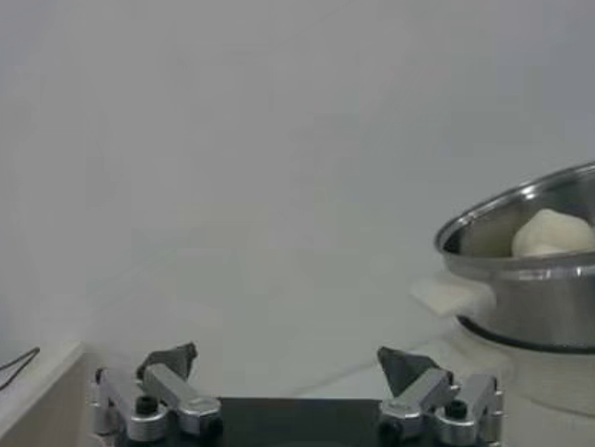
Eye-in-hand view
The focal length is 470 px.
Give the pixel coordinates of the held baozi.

Not visible

